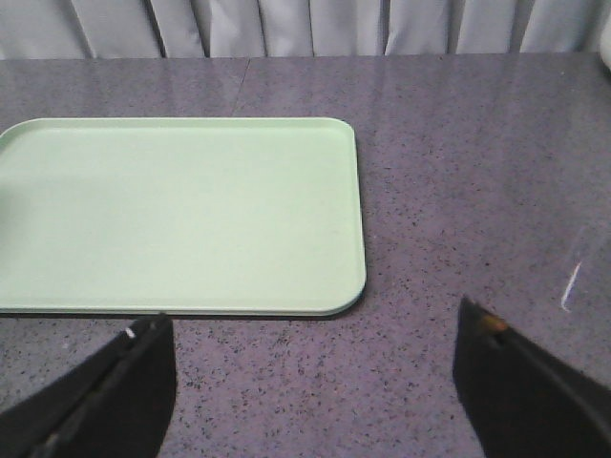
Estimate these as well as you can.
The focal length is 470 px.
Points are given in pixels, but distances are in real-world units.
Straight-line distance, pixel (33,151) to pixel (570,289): 0.507 m.
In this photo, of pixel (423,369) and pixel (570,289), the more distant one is pixel (570,289).
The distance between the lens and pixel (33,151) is 0.491 m.
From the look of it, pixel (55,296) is 0.340 m from the camera.
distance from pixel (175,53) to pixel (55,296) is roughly 0.455 m
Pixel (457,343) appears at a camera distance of 0.114 m.
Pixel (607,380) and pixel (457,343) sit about 0.232 m from each other.
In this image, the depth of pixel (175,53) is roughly 0.686 m.
